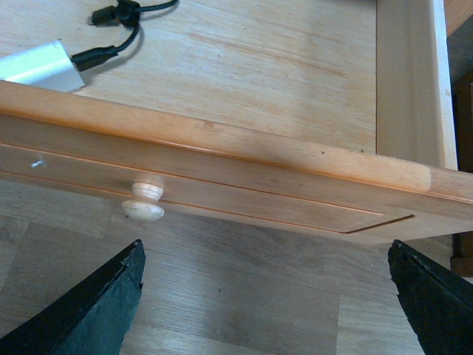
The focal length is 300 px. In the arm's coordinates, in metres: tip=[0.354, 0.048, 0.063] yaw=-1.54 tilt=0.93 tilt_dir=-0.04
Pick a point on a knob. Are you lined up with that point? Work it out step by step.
Knob: pixel (144, 201)
Where the gripper would land if it went straight down: (215, 291)
Offset right in the image ~ -0.055 m
Offset up in the image ~ 0.036 m
Image right, in the arm's axes = (cos(yaw), sin(yaw)) = (cos(-1.54), sin(-1.54)) = (0.031, -1.000)
Image up, in the arm's axes = (-sin(yaw), cos(yaw)) = (1.000, 0.031)
Move = offset right * image right + offset up * image up = -0.055 * (0.031, -1.000) + 0.036 * (1.000, 0.031) = (0.034, 0.056) m
Goal = tip + move = (0.354, 0.048) + (0.034, 0.056) = (0.388, 0.104) m
Distance to move = sqrt(0.034**2 + 0.056**2) = 0.066 m
Lined up (within 0.02 m)? 0.066 >= 0.02, so no
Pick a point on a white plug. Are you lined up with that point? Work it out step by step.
White plug: pixel (37, 65)
Where the gripper would land if it went straight down: (215, 291)
Offset right in the image ~ -0.138 m
Offset up in the image ~ 0.127 m
Image right, in the arm's axes = (cos(yaw), sin(yaw)) = (cos(-1.54), sin(-1.54)) = (0.031, -1.000)
Image up, in the arm's axes = (-sin(yaw), cos(yaw)) = (1.000, 0.031)
Move = offset right * image right + offset up * image up = -0.138 * (0.031, -1.000) + 0.127 * (1.000, 0.031) = (0.123, 0.142) m
Goal = tip + move = (0.354, 0.048) + (0.123, 0.142) = (0.477, 0.190) m
Distance to move = sqrt(0.123**2 + 0.142**2) = 0.188 m
Lined up (within 0.02 m)? 0.188 >= 0.02, so no
